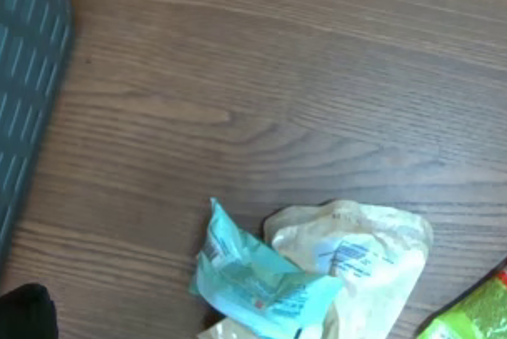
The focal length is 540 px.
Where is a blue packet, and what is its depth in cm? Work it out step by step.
Location: (277, 298)
Opposite edges: (200, 252), (322, 331)
Span in the image = √((322 - 200)² + (331 - 252)²) = 145 px
True span ≈ 10.4 cm
Depth = focal length × true span / span in the image = 540 × 10.4 / 145 = 38.7 cm
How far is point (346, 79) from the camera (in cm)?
47.3
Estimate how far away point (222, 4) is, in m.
0.475
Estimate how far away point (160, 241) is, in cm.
44.1
